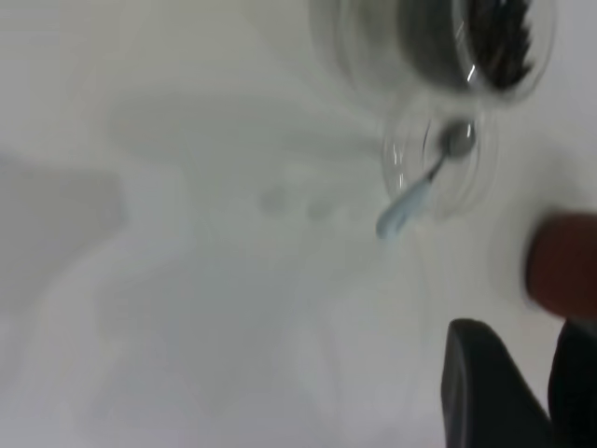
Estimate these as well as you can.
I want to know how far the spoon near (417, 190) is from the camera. 36.1cm
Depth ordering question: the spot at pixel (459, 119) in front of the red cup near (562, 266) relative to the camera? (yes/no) yes
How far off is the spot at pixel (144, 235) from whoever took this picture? 24.0cm
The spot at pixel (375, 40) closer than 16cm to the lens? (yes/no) no
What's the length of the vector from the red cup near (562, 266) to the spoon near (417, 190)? 15.8cm
